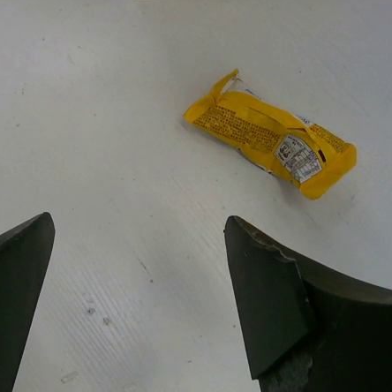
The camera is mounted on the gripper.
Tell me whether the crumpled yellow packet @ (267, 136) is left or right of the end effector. That's right.
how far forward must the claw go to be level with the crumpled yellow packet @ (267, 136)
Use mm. About 122 mm.
